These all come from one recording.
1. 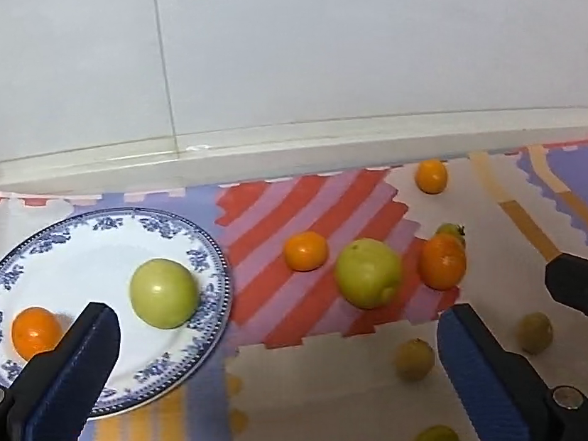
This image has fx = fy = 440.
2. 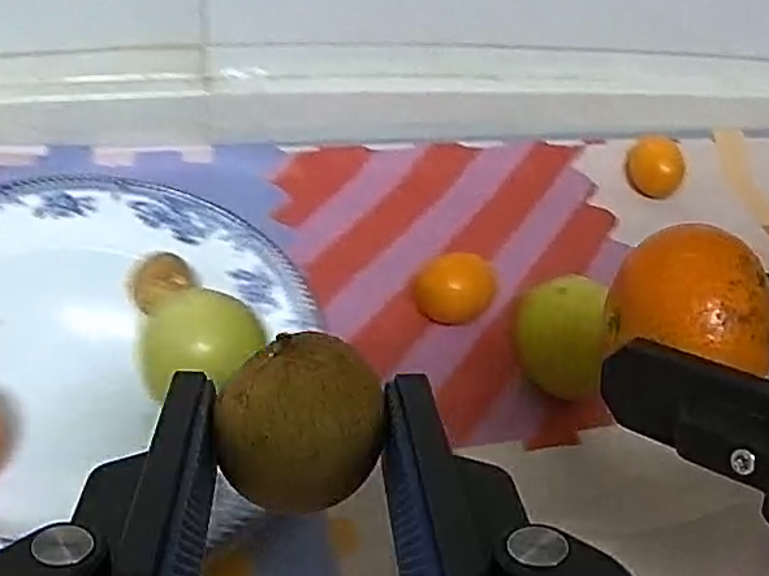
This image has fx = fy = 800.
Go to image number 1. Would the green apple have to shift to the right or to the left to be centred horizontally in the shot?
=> right
